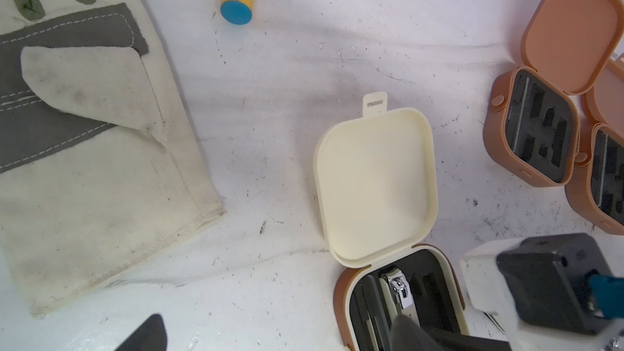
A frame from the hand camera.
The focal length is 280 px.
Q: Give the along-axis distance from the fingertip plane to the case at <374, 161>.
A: Roughly 141 mm ahead of the tips.
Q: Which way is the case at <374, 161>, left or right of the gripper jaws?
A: Right, I think.
